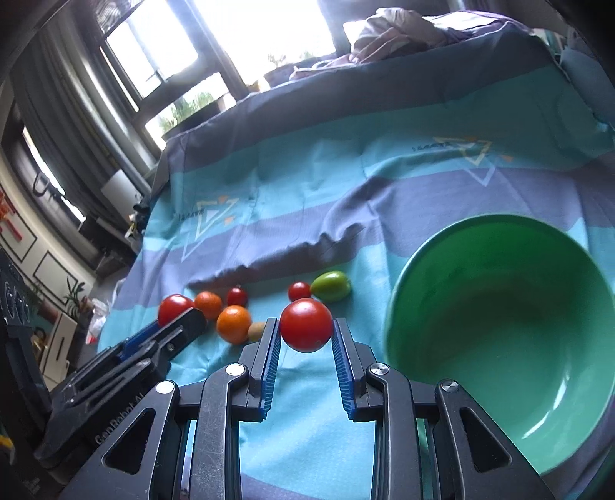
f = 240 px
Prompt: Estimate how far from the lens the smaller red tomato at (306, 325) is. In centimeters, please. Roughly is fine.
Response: 11 cm

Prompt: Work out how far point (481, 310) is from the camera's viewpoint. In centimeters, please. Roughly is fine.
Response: 18 cm

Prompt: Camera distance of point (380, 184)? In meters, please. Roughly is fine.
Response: 0.35 m

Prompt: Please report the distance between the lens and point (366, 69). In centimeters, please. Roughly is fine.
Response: 41 cm

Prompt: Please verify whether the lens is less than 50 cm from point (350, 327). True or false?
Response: true

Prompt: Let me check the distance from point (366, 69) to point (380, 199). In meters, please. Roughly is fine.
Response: 0.37 m

